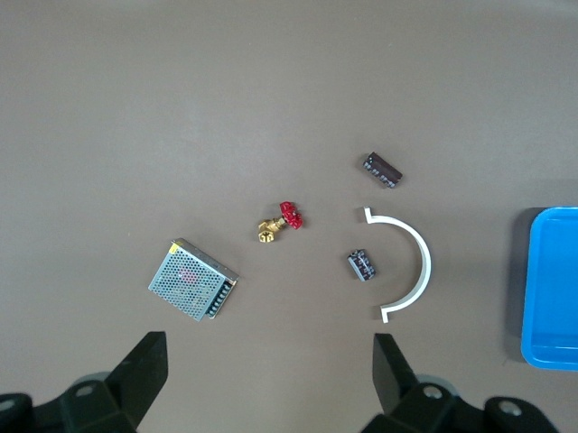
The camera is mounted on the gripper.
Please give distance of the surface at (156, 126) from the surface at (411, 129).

17.1 in

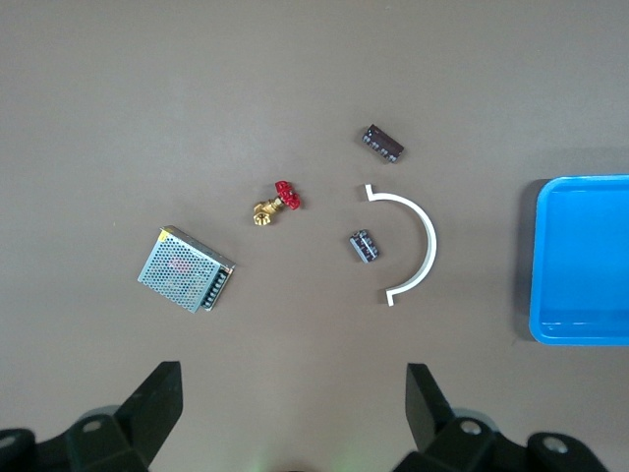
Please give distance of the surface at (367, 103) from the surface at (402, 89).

2.2 in

